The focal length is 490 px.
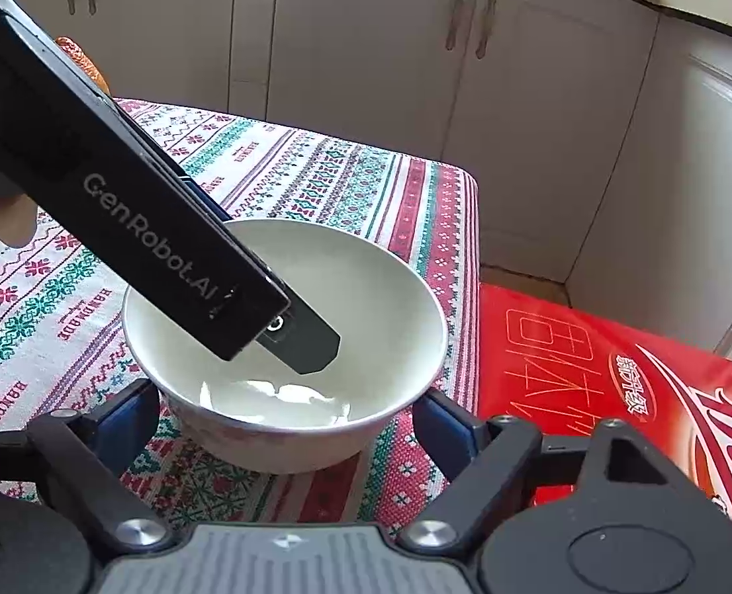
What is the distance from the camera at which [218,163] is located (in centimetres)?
35.3

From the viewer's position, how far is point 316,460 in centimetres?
13.1

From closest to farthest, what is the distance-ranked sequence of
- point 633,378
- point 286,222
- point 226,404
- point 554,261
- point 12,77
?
1. point 12,77
2. point 226,404
3. point 286,222
4. point 633,378
5. point 554,261

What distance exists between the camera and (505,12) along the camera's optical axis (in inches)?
30.94

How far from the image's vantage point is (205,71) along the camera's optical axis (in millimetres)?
921

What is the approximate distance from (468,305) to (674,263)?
23.79 inches

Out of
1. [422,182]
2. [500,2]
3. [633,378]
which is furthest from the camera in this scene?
[500,2]

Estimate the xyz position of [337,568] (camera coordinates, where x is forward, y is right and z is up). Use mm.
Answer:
(51, -2, -31)

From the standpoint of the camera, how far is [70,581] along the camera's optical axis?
0.039 metres

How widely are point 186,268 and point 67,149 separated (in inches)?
1.18

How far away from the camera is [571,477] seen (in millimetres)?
95

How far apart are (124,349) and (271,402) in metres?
0.078

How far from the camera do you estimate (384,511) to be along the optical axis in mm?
167

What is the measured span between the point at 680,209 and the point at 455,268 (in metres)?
0.616

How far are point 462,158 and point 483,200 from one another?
0.108m

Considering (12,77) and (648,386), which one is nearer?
(12,77)

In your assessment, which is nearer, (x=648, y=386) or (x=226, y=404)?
(x=226, y=404)

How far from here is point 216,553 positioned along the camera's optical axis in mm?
50

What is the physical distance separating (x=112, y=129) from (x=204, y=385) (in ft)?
0.370

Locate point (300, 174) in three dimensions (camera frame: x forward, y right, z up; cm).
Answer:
(36.1, -4.8, 9.2)

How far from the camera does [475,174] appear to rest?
39.50 inches

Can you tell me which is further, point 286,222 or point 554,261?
point 554,261

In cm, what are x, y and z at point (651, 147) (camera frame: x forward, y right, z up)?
(78.8, 55.0, 26.8)
